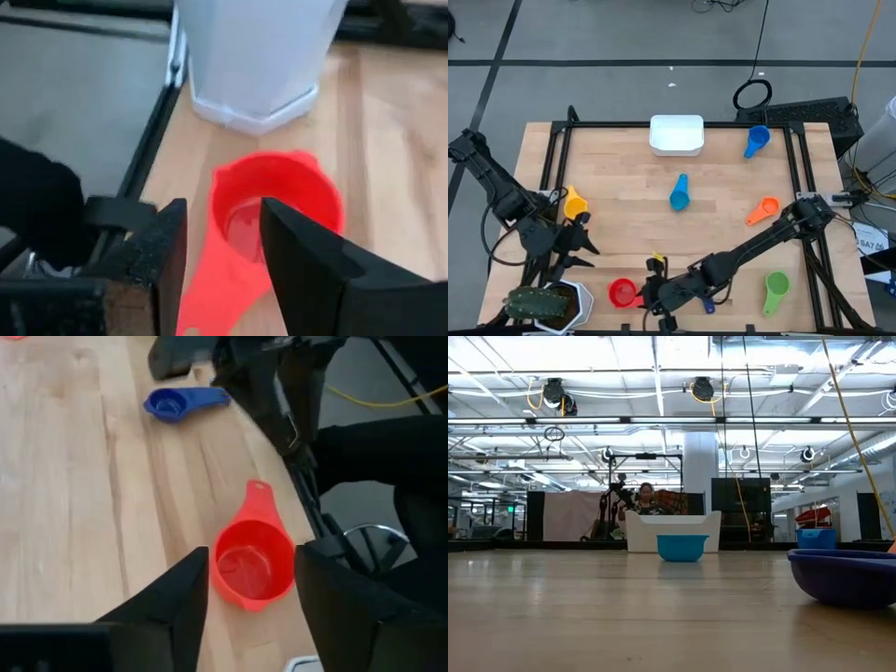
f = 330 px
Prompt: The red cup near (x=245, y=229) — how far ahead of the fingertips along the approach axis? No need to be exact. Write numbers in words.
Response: one hundred twenty millimetres

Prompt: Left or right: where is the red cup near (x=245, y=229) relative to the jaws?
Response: right

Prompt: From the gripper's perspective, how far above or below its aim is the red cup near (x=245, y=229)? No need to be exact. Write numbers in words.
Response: down: eighty-five millimetres

